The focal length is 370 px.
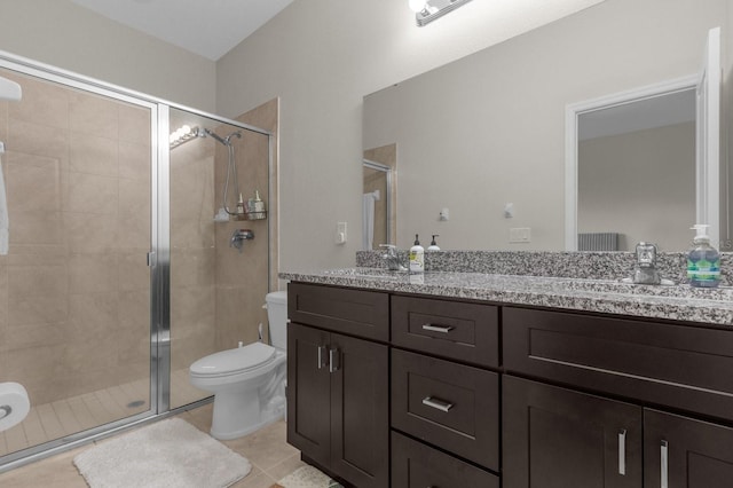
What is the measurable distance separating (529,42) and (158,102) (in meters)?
2.05

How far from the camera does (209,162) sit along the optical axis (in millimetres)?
2553

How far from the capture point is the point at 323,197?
231 cm

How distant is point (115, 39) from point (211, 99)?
0.76m

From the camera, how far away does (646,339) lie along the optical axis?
764mm

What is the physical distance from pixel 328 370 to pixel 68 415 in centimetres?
166

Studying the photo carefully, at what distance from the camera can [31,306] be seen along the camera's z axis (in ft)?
6.78

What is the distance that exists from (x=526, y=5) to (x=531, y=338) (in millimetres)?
1373

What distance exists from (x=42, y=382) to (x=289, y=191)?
181cm

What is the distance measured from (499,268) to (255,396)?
4.89ft

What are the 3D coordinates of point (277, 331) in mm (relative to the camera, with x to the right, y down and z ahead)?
(-542, 535, 2250)

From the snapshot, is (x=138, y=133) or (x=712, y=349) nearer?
(x=712, y=349)

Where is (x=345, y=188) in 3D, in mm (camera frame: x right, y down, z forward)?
(-126, -329, 2184)

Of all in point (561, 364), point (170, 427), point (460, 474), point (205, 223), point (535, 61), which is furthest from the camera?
point (205, 223)

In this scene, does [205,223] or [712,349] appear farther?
[205,223]

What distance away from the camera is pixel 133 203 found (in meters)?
2.24

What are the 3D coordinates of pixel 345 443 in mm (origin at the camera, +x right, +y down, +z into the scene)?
(-79, 744, 1371)

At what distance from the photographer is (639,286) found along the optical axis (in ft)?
3.44

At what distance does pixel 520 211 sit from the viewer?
1484 mm

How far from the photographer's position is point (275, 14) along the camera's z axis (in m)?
2.64

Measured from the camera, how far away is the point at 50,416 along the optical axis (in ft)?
6.57

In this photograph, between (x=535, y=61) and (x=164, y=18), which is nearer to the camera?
(x=535, y=61)

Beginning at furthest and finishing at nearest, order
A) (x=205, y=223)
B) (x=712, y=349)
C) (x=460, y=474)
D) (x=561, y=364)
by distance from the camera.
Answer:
(x=205, y=223) → (x=460, y=474) → (x=561, y=364) → (x=712, y=349)
